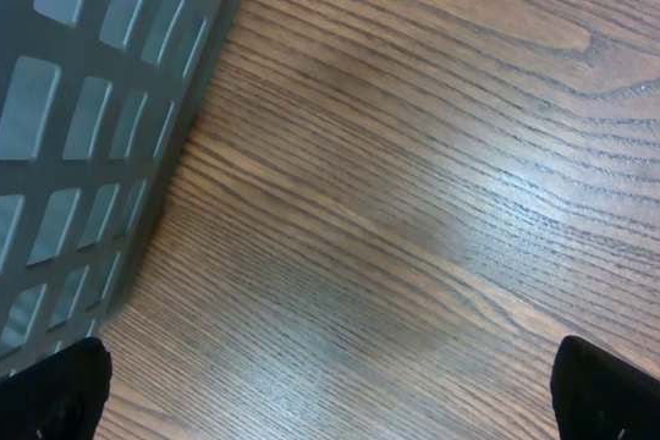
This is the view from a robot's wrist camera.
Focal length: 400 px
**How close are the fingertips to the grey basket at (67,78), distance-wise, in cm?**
I estimate 11.3 cm.

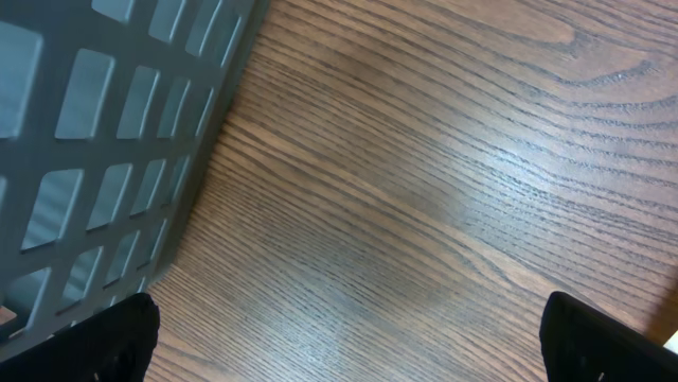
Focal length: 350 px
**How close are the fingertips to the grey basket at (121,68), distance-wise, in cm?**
I estimate 11.2 cm.

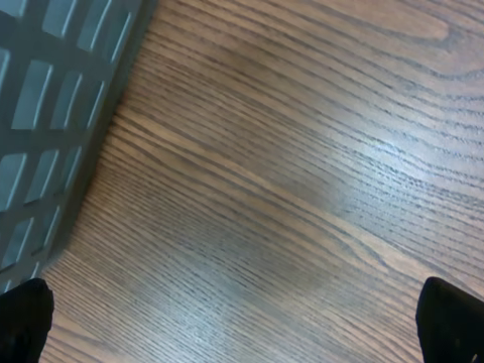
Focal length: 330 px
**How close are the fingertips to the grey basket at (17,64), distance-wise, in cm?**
I estimate 10.0 cm.

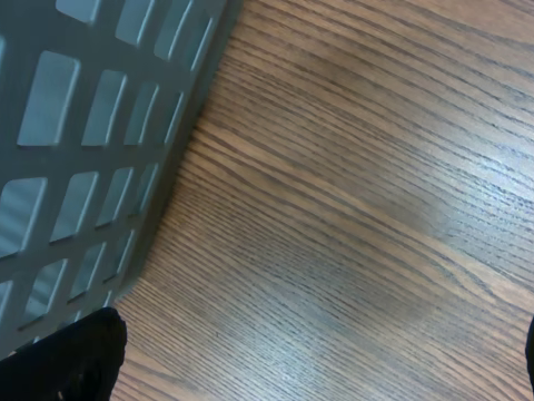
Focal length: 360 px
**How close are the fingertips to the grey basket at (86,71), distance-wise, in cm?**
I estimate 11.4 cm.

